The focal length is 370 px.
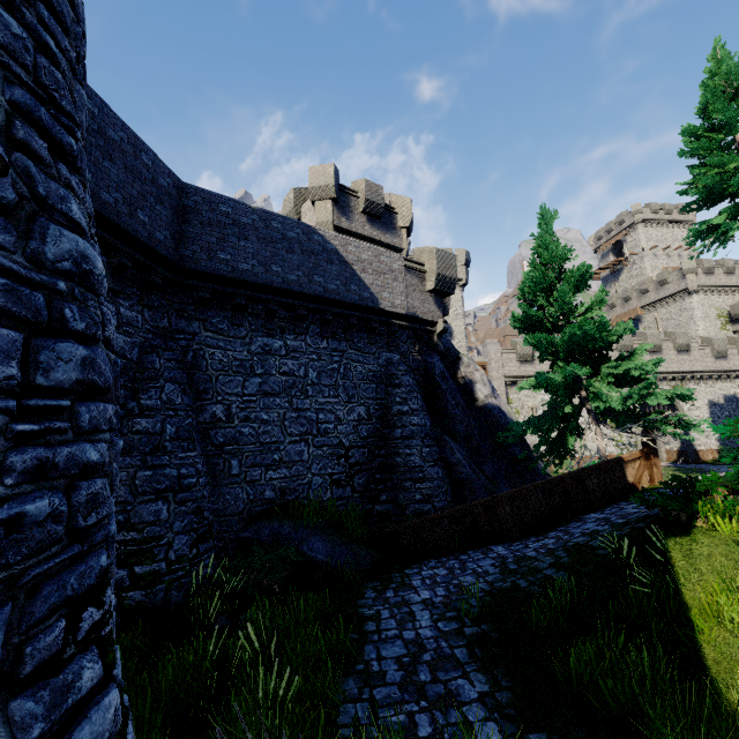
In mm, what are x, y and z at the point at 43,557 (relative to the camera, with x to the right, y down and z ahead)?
(-2452, 1410, 2777)

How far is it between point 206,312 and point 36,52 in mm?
7158

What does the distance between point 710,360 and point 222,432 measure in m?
44.9

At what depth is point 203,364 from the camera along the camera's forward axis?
1030cm

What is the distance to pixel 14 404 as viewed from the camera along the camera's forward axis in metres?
2.55

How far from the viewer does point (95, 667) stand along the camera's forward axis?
3.19 metres

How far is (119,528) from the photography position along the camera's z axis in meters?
7.49

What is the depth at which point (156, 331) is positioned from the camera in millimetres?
9539

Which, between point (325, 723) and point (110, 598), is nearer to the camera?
point (110, 598)

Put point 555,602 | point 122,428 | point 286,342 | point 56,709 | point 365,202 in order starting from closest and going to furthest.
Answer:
point 56,709 < point 555,602 < point 122,428 < point 286,342 < point 365,202

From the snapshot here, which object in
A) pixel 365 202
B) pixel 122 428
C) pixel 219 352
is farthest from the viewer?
pixel 365 202

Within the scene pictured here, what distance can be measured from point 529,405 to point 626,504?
24.1 meters

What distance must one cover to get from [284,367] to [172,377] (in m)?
3.37

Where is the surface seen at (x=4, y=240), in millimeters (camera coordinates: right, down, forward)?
(-2683, -945, 2713)

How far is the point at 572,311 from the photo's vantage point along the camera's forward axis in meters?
12.9

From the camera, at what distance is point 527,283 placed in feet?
44.6

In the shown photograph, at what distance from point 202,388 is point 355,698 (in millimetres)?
7927

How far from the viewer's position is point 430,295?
52.3 ft

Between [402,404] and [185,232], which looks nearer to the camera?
[185,232]

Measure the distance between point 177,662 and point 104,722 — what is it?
7.40 ft

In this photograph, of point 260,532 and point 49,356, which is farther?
point 260,532

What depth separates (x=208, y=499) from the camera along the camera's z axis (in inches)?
353

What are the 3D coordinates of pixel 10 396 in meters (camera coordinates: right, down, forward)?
(-2.54, 0.19, 2.62)
